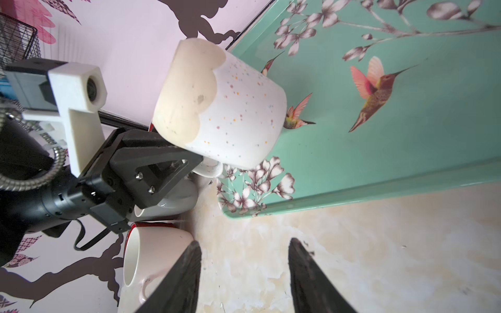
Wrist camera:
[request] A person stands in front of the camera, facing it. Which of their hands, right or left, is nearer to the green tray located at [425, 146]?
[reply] Left.
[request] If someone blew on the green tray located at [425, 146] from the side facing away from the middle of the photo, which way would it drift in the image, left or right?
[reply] Left.
